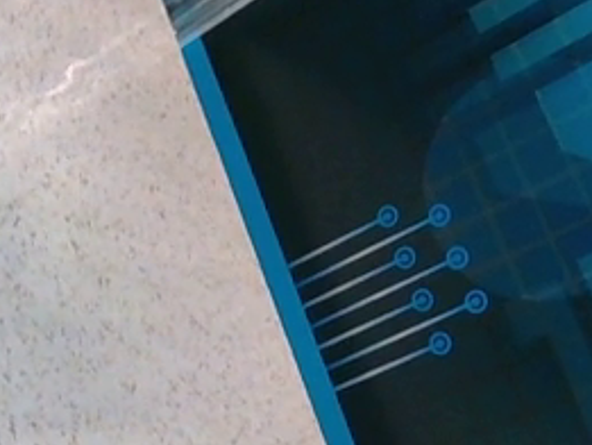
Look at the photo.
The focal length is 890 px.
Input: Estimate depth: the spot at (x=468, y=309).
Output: 67.3 cm
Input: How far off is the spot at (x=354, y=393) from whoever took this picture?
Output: 70.6 cm
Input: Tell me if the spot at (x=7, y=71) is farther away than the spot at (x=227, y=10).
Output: no
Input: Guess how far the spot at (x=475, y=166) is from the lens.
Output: 68.6 cm
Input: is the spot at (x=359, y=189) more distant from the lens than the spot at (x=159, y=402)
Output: yes
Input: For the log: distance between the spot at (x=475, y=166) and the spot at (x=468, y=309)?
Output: 11.1 cm
